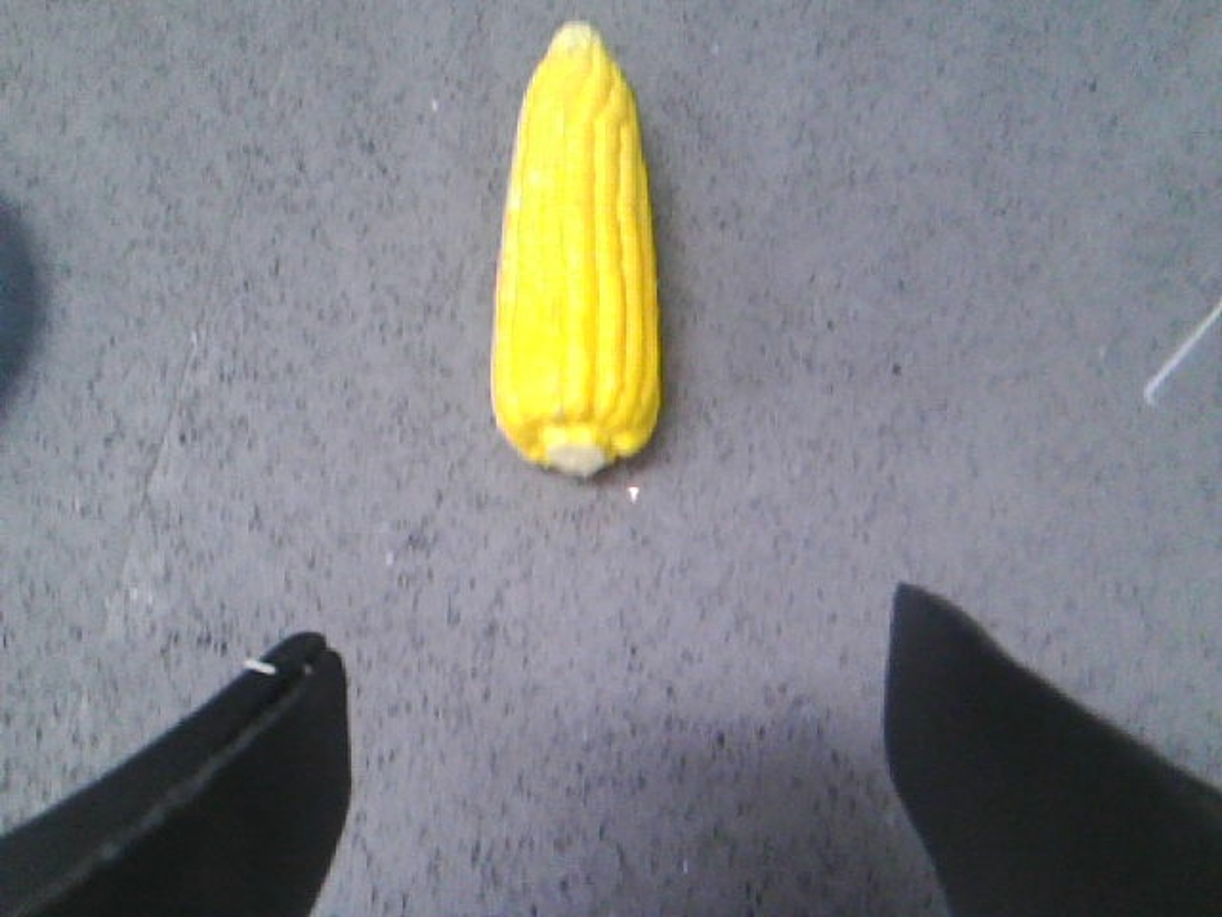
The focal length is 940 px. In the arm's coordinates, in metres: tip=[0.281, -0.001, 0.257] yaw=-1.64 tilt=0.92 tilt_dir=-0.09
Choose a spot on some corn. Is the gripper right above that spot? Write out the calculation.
Corn: at (575, 335)
Where the gripper would land: (616, 870)
Error right in the image ≈ -0.009 m
Error up in the image ≈ 0.134 m
Image right, in the arm's axes = (cos(yaw), sin(yaw)) = (cos(-1.64), sin(-1.64)) = (-0.069, -0.998)
Image up, in the arm's axes = (-sin(yaw), cos(yaw)) = (0.998, -0.069)
Move = error right · image right + error up · image up = -0.009 · (-0.069, -0.998) + 0.134 · (0.998, -0.069) = (0.134, 0.000) m
Goal = tip + move = (0.281, -0.001) + (0.134, 0.000) = (0.415, -0.001) m
Distance to move = √(0.134² + 0.000²) = 0.134 m
Lined up (within 0.02 m)? 0.134 ≥ 0.02, so no
